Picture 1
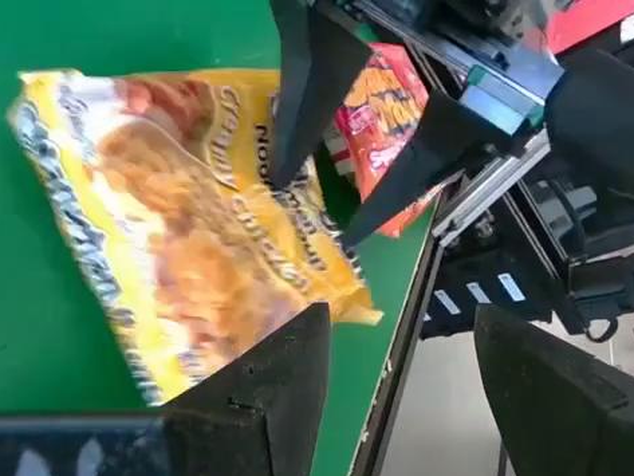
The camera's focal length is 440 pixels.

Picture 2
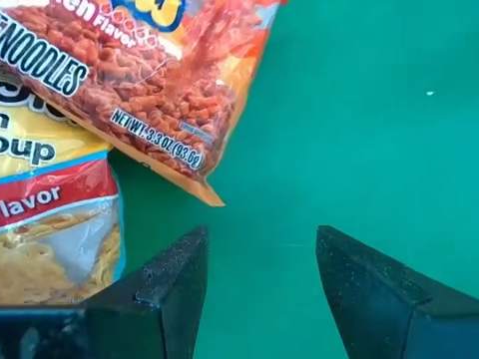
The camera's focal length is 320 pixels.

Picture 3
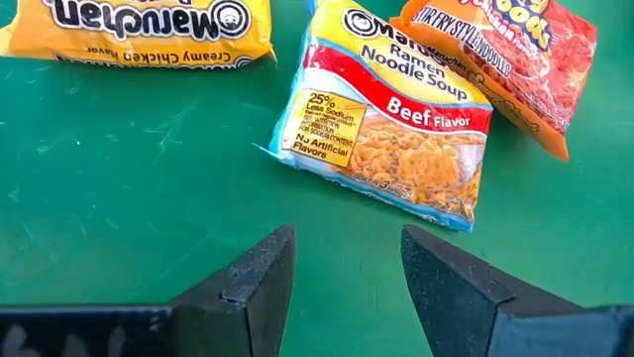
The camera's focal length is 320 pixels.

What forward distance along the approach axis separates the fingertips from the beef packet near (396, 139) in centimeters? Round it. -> 8 cm ahead.
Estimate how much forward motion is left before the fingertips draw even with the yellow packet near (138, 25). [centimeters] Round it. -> That'd be 9 cm.
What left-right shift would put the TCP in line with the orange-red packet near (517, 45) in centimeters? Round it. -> From here, 12 cm to the right.
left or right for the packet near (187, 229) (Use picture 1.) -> left
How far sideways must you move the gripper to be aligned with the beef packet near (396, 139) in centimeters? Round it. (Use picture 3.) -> 3 cm to the right, more or less.
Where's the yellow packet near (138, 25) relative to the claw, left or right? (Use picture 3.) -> The answer is left.
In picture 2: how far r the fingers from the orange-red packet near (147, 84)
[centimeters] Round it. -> I'd put it at 7 cm.
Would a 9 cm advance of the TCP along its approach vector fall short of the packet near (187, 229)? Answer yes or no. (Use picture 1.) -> No.
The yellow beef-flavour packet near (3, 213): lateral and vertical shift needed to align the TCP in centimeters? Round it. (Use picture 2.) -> Translate 9 cm to the left and 1 cm up.
